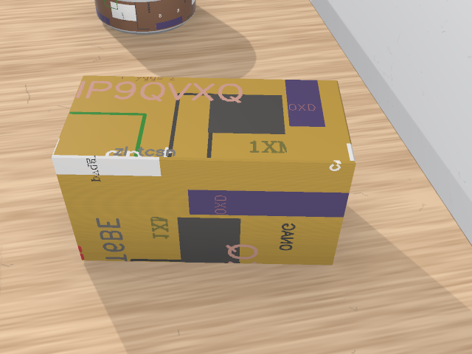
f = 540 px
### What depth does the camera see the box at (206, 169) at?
22.8 cm

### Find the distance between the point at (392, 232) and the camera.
29.1 cm

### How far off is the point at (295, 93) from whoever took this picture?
25.9 cm

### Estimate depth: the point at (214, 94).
25.7 cm

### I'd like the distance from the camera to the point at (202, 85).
26.3 cm

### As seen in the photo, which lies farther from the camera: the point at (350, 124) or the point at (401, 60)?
The point at (401, 60)

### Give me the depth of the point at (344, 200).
24.1 cm

